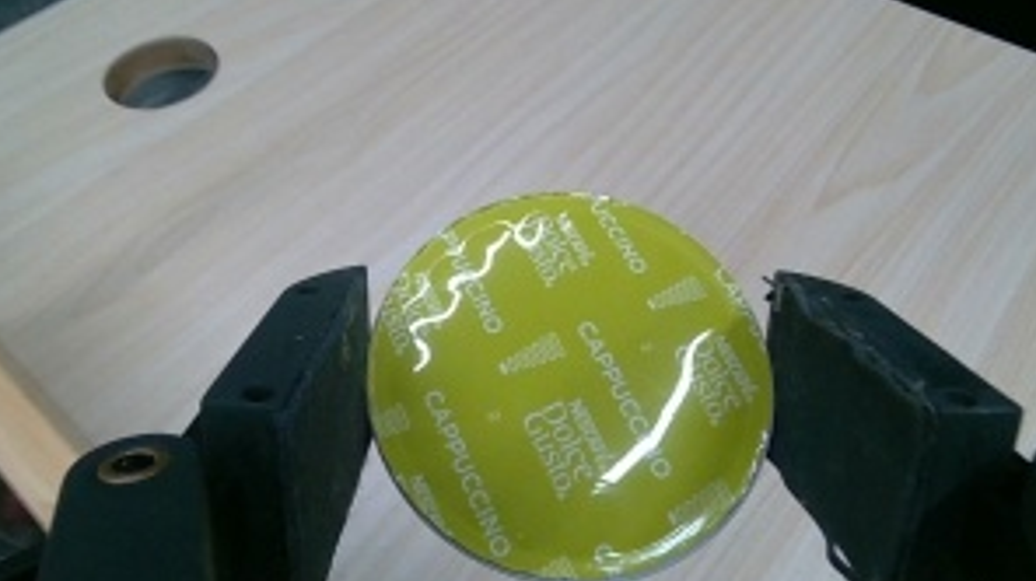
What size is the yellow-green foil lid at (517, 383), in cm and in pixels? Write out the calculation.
True size: about 4.6 cm
Endpoints: (369, 371), (770, 404)
Size in pixels = sqrt((770 - 369)^2 + (404 - 371)^2) = 402 px
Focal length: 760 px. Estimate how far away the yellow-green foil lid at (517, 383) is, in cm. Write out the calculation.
Depth = focal length * true size / size in pixels = 760 * 4.6 / 402 = 8.7 cm
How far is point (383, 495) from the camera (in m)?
0.220
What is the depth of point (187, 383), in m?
0.241
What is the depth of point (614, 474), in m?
0.081
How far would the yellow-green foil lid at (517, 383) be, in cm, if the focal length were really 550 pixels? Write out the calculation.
Depth = focal length * true size / size in pixels = 550 * 4.6 / 402 = 6.3 cm
